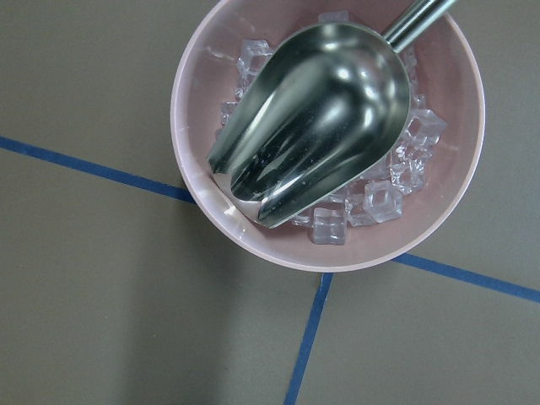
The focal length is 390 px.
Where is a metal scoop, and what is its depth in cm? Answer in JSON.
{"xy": [323, 111], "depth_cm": 25.8}
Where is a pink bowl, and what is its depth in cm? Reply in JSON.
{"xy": [449, 75], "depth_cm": 27.3}
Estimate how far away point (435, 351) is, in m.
0.348
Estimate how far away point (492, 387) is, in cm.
34.8
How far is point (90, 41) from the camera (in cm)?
34.6
